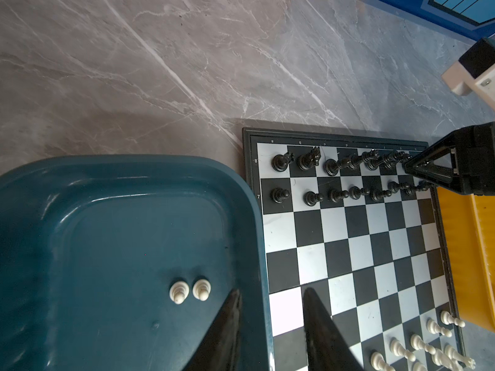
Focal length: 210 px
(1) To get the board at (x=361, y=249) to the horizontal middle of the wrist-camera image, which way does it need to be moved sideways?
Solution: Left
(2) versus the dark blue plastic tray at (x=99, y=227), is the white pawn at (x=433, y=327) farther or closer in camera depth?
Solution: Farther
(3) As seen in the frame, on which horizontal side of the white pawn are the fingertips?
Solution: Left
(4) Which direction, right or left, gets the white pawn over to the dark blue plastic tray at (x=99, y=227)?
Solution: Left
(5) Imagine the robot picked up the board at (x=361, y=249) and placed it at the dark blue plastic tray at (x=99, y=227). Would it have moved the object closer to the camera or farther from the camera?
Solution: Closer
